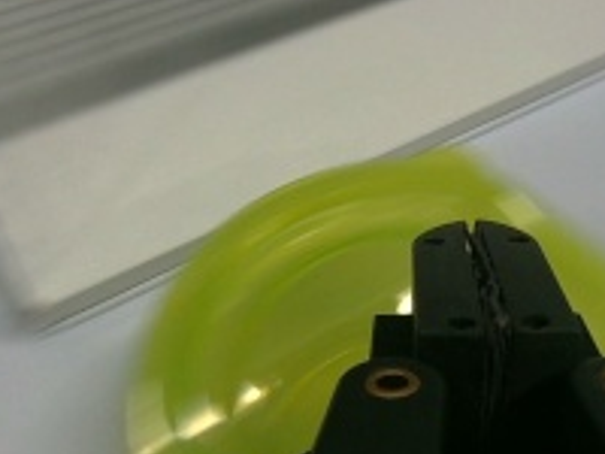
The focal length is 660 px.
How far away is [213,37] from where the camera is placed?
0.27 metres

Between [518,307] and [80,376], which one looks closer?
[518,307]

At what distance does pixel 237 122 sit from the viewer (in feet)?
0.79

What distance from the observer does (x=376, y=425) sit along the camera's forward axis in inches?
2.56

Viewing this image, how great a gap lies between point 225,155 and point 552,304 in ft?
0.54

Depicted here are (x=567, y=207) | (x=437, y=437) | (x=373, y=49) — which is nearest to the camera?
(x=437, y=437)

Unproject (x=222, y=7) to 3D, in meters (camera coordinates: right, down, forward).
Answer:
(-0.031, -0.089, 0.281)

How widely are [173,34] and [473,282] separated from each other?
21.1 cm

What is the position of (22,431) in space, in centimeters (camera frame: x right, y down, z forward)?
(-7.6, 5.6, 19.2)

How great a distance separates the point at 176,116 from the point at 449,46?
0.11m

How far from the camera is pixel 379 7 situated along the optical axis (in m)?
0.28

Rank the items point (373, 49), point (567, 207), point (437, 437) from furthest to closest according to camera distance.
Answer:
1. point (373, 49)
2. point (567, 207)
3. point (437, 437)

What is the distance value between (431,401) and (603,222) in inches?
7.27

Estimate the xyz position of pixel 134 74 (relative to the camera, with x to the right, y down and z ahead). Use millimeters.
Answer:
(-60, -56, 258)

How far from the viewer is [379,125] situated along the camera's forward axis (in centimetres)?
23.9

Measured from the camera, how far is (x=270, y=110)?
0.24 metres

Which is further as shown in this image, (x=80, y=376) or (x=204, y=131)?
(x=204, y=131)

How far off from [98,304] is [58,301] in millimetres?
12

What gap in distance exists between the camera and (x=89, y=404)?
0.641 feet

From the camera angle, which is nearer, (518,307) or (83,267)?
(518,307)

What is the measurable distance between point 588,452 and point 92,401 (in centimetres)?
16.1

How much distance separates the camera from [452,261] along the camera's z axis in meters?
0.10

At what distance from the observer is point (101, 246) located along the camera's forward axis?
211 mm
